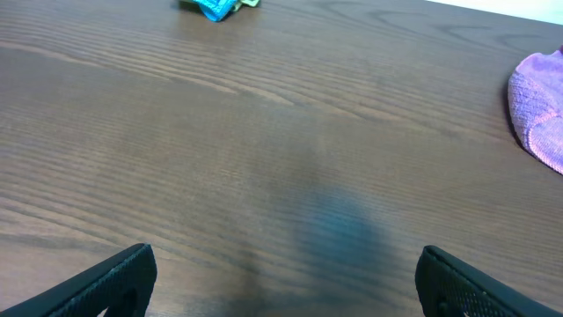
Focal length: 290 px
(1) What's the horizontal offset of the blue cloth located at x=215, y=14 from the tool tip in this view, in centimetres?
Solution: 9.0 centimeters to the left
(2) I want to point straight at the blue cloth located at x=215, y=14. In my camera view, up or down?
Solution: up
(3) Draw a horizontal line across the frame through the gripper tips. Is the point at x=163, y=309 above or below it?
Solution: below
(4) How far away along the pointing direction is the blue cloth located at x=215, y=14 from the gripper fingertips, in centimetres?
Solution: about 35.1 centimeters
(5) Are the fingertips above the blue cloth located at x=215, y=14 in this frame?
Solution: no
